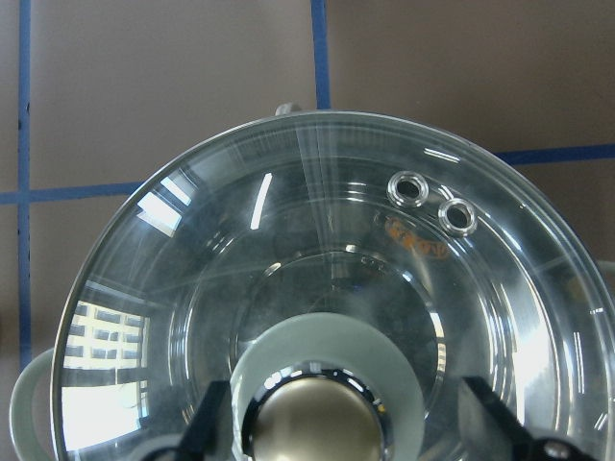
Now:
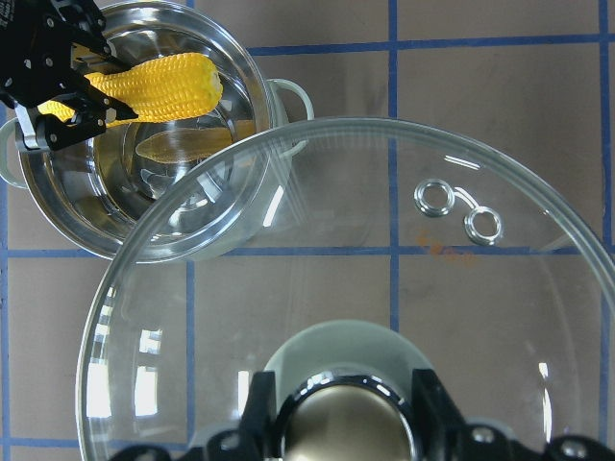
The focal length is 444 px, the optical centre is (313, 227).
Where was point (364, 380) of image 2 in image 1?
moved
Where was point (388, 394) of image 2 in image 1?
moved
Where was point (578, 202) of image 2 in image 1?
out of view
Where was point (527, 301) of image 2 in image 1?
out of view
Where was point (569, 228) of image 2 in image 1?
moved
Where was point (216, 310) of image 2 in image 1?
out of view
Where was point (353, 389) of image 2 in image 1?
moved
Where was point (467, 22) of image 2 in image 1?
out of view
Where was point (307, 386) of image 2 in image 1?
moved
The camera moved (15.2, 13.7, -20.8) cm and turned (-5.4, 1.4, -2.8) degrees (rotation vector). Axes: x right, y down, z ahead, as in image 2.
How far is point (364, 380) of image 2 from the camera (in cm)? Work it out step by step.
In image 1: it moved, so can't triangulate
Estimated depth ≈ 13.4 cm
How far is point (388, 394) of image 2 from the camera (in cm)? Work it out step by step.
In image 1: it moved, so can't triangulate
Estimated depth ≈ 13.3 cm
